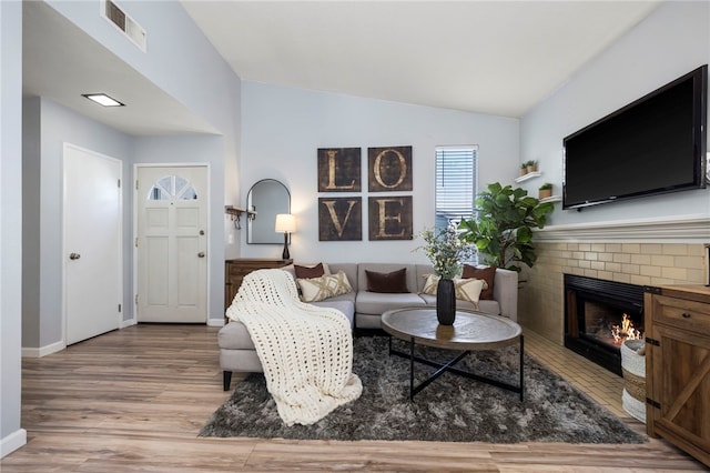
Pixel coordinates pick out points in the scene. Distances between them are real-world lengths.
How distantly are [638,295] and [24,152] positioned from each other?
17.3 feet

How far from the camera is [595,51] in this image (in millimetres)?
2748

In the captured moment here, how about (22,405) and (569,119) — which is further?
(569,119)

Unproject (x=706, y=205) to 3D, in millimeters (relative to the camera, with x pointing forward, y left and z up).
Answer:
(1885, -2082, 181)

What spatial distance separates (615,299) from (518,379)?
1072mm

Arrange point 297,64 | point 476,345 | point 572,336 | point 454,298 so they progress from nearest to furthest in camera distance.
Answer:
1. point 476,345
2. point 454,298
3. point 572,336
4. point 297,64

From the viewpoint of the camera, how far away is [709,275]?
5.33 feet

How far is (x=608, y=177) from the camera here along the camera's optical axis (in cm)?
259

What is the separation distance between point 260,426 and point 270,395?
34cm

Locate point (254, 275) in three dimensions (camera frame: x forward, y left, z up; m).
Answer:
(2.69, 0.85, -0.33)

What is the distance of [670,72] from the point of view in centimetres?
212

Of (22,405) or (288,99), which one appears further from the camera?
(288,99)

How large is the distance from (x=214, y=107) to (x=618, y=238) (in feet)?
13.7

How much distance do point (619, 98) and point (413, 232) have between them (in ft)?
7.94

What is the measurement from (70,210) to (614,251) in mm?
5004

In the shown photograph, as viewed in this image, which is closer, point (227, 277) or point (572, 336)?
point (572, 336)

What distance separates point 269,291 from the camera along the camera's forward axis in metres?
2.64

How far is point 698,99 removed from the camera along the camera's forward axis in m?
1.87

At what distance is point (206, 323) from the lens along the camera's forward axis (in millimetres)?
3996

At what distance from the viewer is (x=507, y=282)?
10.5ft

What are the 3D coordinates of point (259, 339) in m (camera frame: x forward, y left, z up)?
(2.09, 0.63, -0.67)

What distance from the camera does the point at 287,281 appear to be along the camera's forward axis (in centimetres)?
290

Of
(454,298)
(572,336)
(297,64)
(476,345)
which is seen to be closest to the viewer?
(476,345)
